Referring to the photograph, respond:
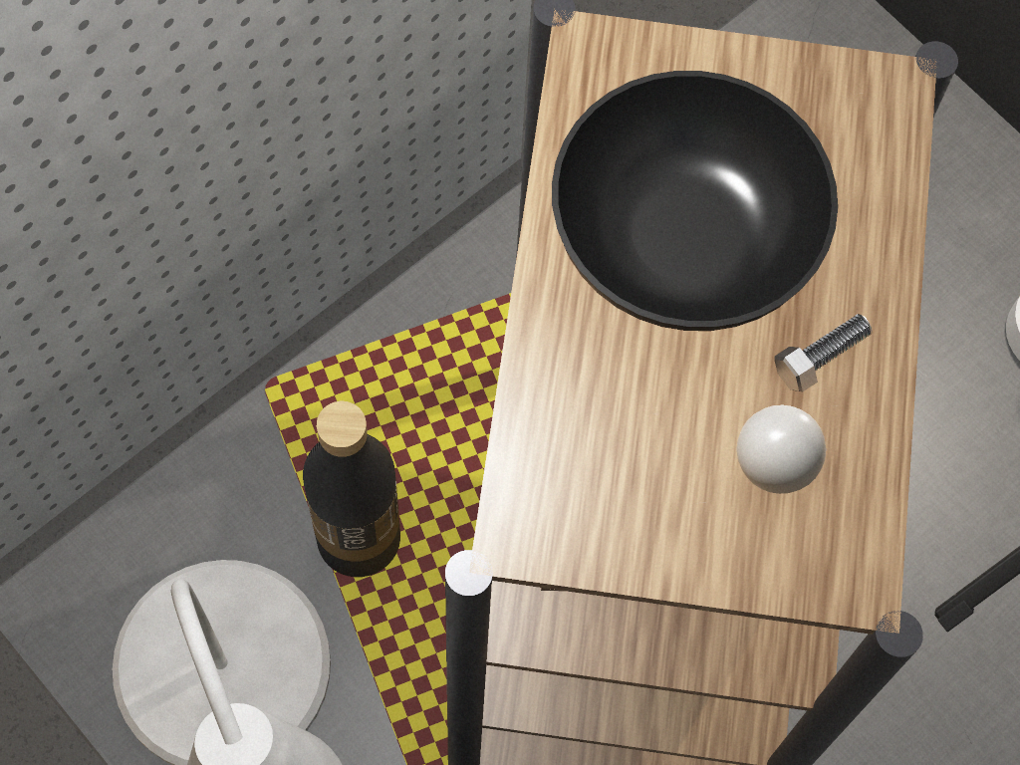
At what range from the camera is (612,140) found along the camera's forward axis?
3.057 ft

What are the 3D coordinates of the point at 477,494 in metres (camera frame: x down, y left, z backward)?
(0.081, 0.023, -1.408)

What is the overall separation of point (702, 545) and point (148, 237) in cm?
117.1

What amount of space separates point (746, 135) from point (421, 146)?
4.395 feet

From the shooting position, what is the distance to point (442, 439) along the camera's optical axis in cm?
142.3

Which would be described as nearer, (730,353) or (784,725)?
(730,353)

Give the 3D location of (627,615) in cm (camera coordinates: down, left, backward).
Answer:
(12.4, -6.2, -103.5)

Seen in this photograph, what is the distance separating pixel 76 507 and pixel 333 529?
110.4cm

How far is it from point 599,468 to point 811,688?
0.700 ft

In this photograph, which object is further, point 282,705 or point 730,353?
point 282,705

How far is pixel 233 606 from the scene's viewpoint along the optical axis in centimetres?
135.5

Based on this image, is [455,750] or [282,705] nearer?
[455,750]

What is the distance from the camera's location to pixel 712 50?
976 millimetres

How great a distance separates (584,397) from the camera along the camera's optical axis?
0.905 metres

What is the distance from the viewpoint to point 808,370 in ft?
2.930

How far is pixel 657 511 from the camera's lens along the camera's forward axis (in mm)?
885

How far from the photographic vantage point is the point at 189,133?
1.840m
